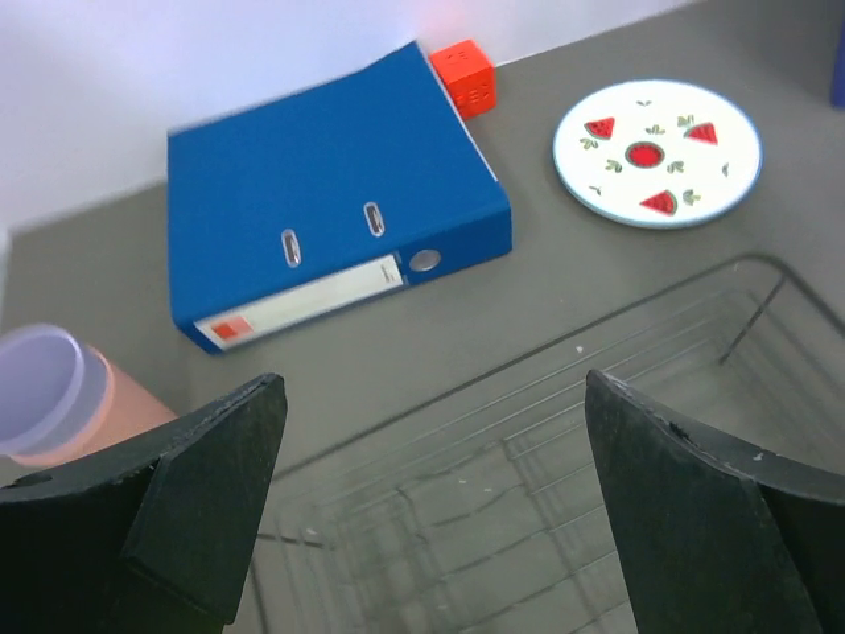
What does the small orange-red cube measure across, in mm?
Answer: 59 mm.
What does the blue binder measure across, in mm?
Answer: 311 mm.
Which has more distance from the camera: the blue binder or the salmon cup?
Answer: The blue binder.
